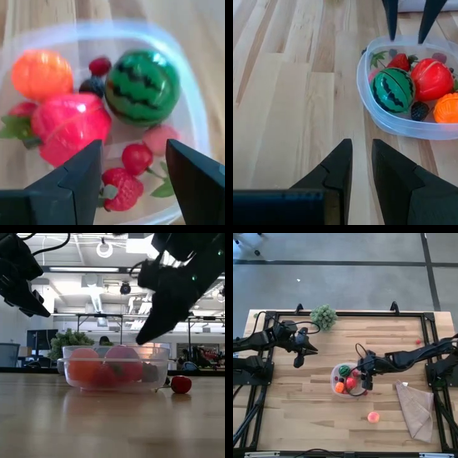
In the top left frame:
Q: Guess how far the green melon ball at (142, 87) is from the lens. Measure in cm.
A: 13.9 centimetres
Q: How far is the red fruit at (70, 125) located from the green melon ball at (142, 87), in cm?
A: 5.5 centimetres
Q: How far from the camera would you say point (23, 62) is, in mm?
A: 162 millimetres
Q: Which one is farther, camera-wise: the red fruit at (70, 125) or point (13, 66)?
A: Point (13, 66)
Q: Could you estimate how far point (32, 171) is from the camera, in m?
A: 0.182 metres
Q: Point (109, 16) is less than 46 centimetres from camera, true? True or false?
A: True
